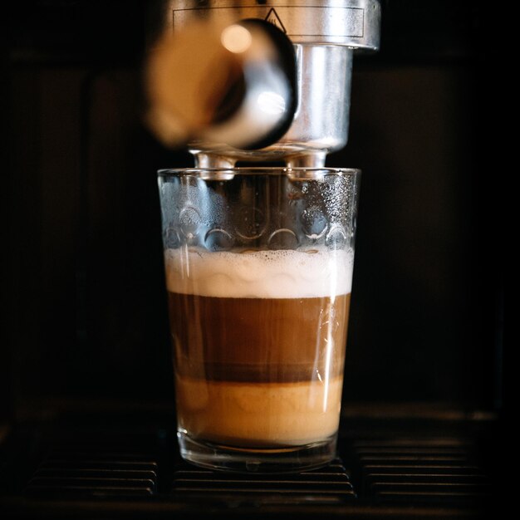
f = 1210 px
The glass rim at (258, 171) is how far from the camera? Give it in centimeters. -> 42.5 cm
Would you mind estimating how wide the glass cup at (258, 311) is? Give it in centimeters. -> 6.4 cm
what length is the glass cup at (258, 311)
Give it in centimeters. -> 10.9 cm
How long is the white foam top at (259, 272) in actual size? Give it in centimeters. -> 6.6 cm
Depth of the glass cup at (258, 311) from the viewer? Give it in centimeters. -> 42.7 cm
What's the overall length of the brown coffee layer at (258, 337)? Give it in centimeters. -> 6.2 cm
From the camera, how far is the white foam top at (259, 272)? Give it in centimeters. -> 42.6 cm
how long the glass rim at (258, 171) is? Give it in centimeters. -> 7.2 cm
